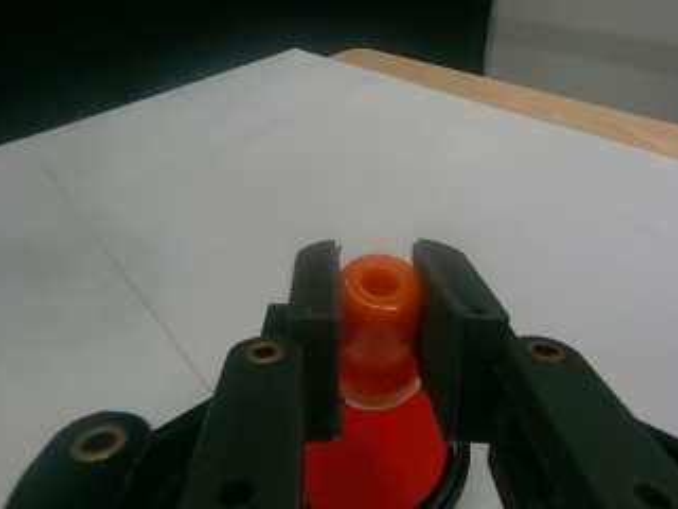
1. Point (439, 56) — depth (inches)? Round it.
54 in.
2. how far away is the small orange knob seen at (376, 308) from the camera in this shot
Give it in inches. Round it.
4 in.
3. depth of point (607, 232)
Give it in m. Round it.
0.24 m.
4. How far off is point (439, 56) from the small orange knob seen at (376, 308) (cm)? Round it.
144 cm.
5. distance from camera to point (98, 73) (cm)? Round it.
48 cm.
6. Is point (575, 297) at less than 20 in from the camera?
Yes.
